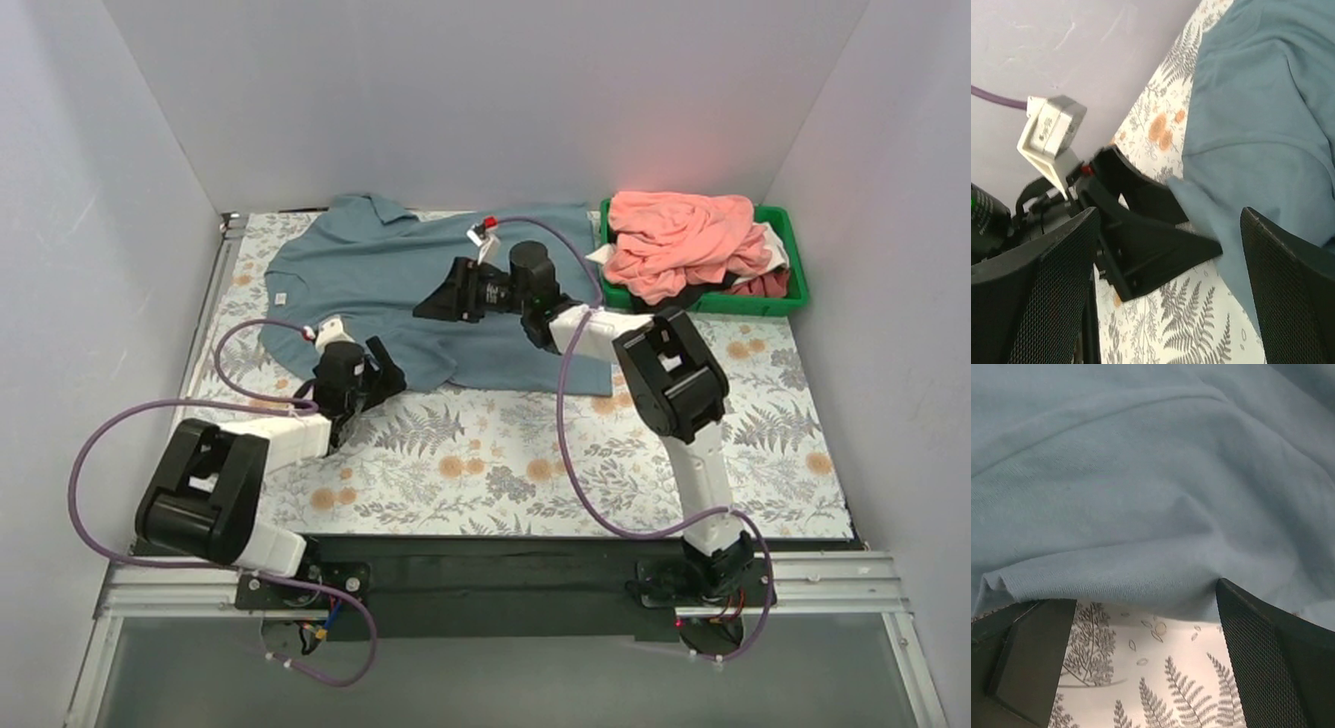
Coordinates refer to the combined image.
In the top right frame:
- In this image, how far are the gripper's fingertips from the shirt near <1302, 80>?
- 20.2 cm.
